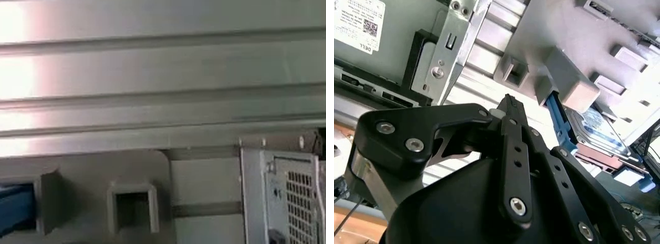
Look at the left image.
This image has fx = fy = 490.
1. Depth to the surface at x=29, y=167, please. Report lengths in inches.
Close to 13.3 inches.
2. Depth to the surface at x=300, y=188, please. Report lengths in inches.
Close to 9.8 inches.
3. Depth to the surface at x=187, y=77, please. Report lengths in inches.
Close to 13.7 inches.
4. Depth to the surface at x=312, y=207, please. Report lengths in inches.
Close to 7.2 inches.
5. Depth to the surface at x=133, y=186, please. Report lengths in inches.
Close to 11.8 inches.
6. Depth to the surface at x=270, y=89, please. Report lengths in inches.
Close to 13.7 inches.
